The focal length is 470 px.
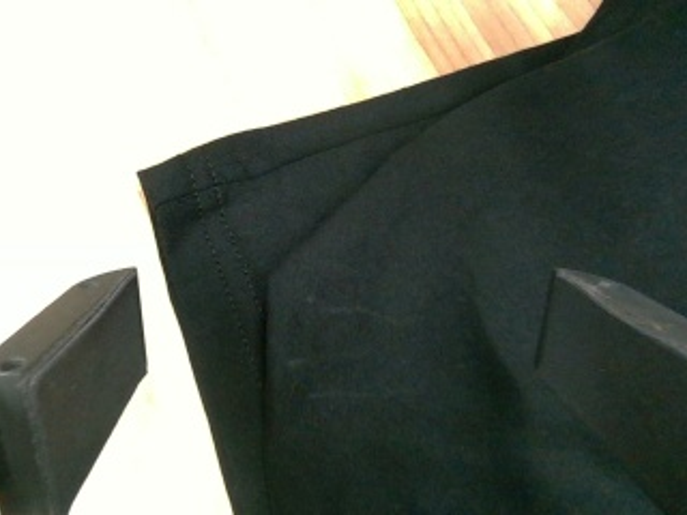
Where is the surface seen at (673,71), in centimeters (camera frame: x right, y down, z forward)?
(10.8, -6.2, 16.5)

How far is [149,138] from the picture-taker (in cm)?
14.0

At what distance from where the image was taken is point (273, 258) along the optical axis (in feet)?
0.431

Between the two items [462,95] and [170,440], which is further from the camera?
[462,95]

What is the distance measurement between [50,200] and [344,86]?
98 millimetres

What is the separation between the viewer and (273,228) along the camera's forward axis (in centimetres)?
13.4

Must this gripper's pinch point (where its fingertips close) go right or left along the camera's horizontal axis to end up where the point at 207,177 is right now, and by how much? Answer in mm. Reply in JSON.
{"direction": "left", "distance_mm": 39}

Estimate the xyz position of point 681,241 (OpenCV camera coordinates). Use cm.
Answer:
(9.8, -0.5, 14.6)

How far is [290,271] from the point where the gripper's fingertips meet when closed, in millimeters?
20

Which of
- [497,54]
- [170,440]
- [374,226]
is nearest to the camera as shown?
[170,440]

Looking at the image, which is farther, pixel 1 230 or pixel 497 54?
pixel 497 54

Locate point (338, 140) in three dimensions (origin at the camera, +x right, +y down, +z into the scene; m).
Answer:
(-0.002, -0.036, 0.145)

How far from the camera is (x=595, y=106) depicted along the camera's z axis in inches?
6.22

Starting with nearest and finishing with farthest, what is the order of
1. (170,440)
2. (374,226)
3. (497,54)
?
1. (170,440)
2. (374,226)
3. (497,54)

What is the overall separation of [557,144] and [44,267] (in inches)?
6.22

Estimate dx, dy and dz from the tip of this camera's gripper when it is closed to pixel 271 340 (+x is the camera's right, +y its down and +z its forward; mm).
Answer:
(-17, 16, 11)

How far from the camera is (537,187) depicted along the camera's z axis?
14.7 cm

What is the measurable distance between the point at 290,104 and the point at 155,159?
0.046 m

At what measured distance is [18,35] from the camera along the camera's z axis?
0.146 meters

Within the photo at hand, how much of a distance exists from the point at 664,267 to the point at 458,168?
63 millimetres

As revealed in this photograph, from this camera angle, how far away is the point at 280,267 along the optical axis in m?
0.130

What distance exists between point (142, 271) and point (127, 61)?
2.90 inches

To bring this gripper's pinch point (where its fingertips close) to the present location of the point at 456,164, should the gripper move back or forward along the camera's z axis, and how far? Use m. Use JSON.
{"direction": "forward", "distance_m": 0.033}

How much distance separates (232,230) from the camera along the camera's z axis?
0.133m

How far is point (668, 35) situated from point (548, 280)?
0.106m

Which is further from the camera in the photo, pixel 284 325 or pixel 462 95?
pixel 462 95

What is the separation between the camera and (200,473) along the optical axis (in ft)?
0.369
